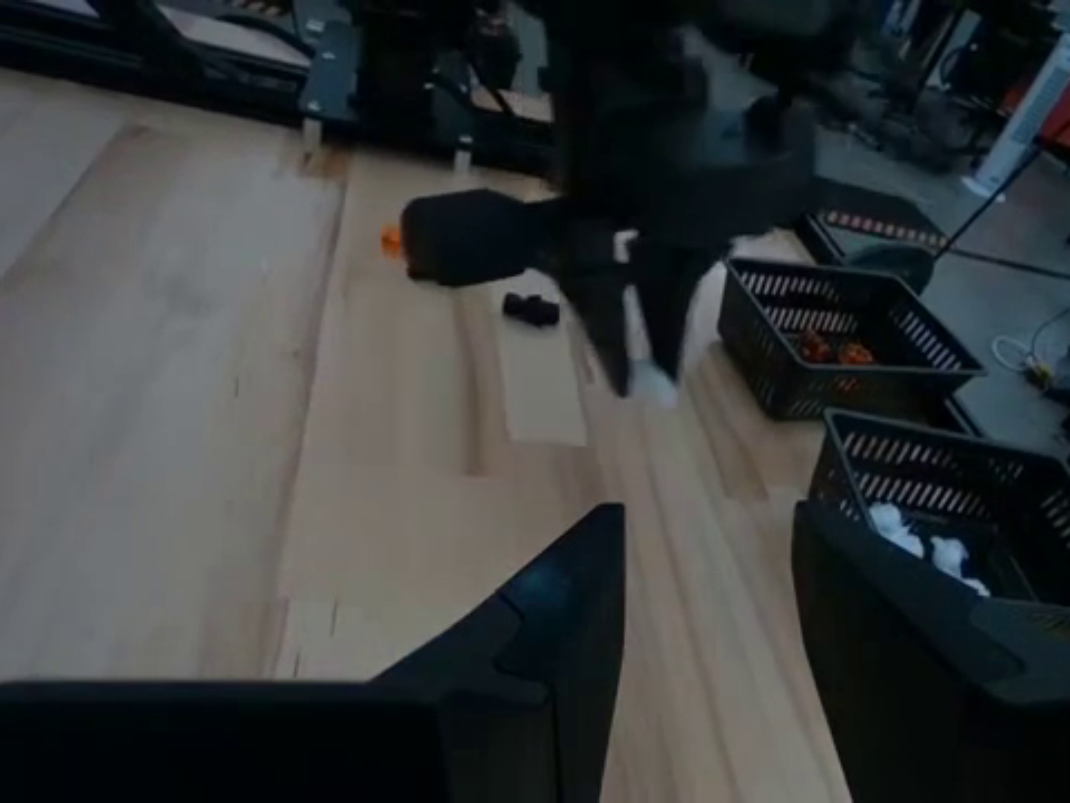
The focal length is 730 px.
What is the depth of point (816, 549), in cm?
9.2
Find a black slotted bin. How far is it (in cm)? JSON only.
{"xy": [788, 300], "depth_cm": 50.5}
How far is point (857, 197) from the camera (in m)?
3.350
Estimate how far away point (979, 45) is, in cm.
398.2
